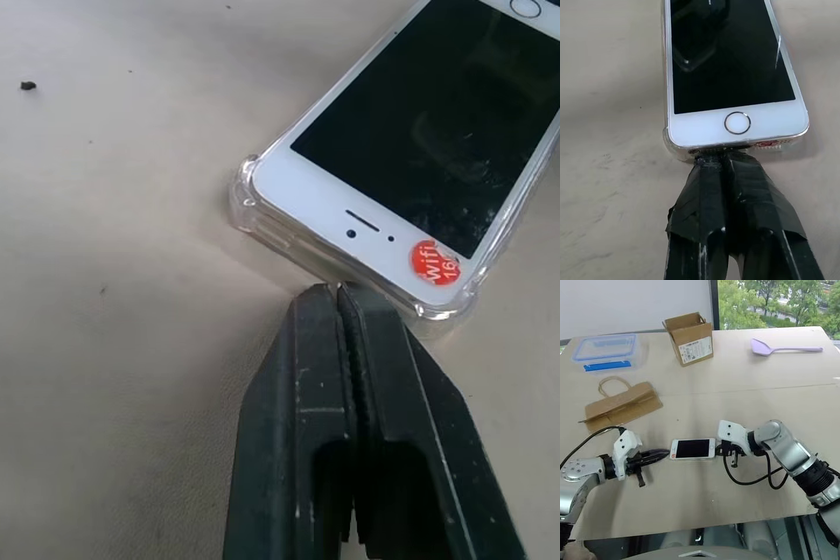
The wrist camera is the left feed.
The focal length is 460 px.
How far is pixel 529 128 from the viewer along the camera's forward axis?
0.403 feet

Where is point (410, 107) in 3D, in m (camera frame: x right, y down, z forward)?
(0.035, -0.046, 0.121)

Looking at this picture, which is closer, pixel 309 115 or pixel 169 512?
pixel 169 512

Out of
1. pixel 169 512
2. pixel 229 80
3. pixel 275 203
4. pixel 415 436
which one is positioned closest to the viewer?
pixel 415 436

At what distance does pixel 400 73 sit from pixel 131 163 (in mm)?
76

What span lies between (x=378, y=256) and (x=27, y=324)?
0.07 metres

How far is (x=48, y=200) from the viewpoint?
4.22 inches

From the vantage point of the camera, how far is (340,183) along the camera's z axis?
109 millimetres

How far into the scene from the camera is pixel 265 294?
0.10m

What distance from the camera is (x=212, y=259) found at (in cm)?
10.4

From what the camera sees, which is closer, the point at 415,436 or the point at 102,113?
the point at 415,436

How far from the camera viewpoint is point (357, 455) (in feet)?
0.19

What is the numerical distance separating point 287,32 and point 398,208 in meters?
0.07

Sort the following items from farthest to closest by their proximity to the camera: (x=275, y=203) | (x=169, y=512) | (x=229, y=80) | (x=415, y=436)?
(x=229, y=80), (x=275, y=203), (x=169, y=512), (x=415, y=436)

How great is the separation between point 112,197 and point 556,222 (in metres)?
0.11

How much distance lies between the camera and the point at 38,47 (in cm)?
12.8

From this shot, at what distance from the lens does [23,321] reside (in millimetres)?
94

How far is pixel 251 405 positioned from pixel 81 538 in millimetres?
40

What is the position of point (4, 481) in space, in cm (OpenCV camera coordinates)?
(-4.8, 3.5, 8.1)

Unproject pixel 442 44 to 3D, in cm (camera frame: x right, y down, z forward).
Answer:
(4.8, -7.0, 13.3)

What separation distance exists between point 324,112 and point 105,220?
0.199ft

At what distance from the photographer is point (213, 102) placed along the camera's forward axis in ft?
0.41

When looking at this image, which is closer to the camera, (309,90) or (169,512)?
(169,512)
